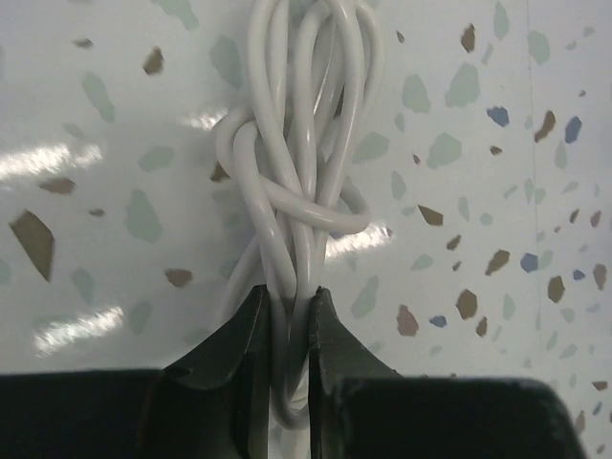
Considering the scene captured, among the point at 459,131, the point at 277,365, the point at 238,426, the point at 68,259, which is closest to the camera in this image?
the point at 238,426

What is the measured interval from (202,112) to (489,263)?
0.567 ft

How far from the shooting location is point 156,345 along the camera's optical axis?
0.523 ft

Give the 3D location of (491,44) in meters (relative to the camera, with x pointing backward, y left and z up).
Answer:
(-0.186, -0.091, 0.095)

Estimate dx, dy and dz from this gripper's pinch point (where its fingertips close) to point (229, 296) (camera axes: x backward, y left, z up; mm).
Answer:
(-10, 27, -3)

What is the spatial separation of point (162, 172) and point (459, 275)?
162 mm

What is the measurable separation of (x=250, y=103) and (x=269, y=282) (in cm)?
6.4

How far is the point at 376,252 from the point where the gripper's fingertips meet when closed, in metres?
0.058

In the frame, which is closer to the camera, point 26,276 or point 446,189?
point 26,276

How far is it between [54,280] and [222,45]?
0.112 metres

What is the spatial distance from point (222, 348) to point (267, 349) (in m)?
0.025

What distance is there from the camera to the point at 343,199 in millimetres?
169

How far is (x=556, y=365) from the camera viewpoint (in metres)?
0.252

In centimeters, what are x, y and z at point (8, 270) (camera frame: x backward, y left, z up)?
(-13.6, 11.2, -1.4)

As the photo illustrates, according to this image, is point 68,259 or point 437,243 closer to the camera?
point 68,259

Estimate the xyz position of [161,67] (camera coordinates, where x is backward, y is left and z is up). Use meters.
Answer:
(-0.140, 0.057, 0.063)

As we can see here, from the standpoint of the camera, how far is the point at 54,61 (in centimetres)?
12.9

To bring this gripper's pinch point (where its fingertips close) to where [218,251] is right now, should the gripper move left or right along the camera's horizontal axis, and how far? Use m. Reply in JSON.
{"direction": "left", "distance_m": 0.032}

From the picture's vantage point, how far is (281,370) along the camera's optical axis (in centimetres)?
12.1

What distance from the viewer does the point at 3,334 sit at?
140 millimetres

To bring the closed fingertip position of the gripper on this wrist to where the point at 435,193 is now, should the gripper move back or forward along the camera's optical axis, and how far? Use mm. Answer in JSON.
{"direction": "forward", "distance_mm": 44}

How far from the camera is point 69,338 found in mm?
148

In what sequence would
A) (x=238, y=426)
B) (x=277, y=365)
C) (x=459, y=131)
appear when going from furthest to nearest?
(x=459, y=131) → (x=277, y=365) → (x=238, y=426)

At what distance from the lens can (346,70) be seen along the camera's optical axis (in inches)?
5.17

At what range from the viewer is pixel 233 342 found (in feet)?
0.293

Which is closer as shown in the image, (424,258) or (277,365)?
(277,365)
